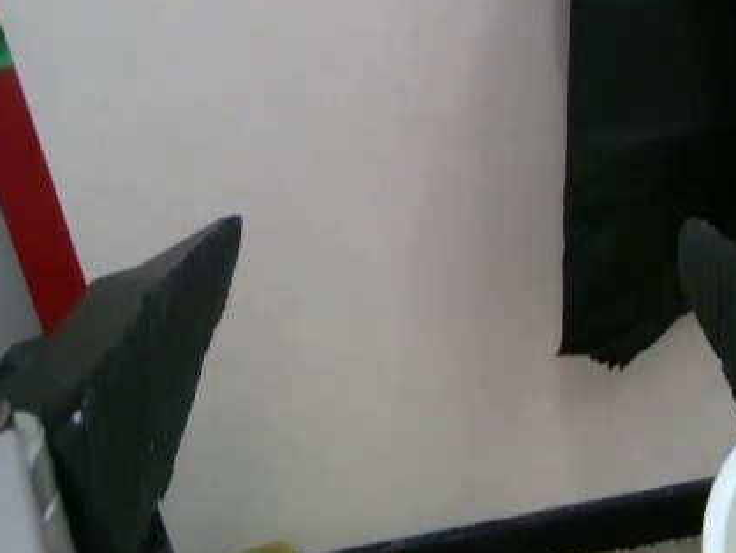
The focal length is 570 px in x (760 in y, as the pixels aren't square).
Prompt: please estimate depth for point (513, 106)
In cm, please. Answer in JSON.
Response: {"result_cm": 47.8}

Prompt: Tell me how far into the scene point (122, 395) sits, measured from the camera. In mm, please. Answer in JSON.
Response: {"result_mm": 86}

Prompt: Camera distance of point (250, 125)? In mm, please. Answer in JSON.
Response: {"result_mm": 502}

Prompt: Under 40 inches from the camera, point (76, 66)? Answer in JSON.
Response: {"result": true}

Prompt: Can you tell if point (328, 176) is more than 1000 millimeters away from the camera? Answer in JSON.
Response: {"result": false}

